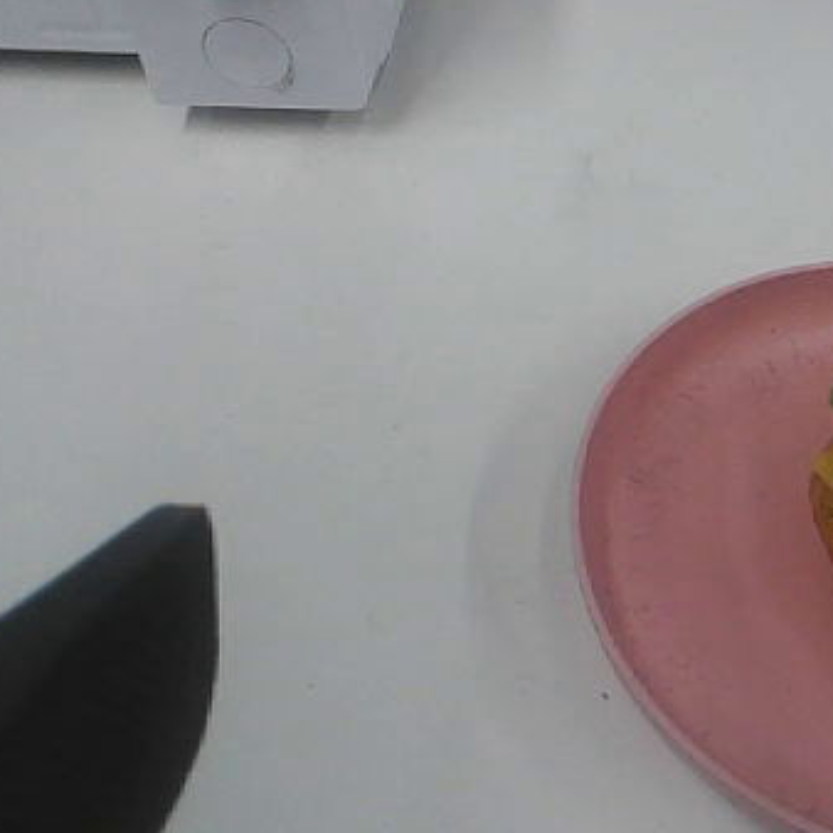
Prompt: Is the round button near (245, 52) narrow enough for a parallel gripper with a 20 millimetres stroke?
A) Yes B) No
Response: B) No

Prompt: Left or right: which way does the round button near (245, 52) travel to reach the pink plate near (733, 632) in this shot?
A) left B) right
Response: B) right

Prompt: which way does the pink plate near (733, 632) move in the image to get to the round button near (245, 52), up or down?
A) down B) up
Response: B) up

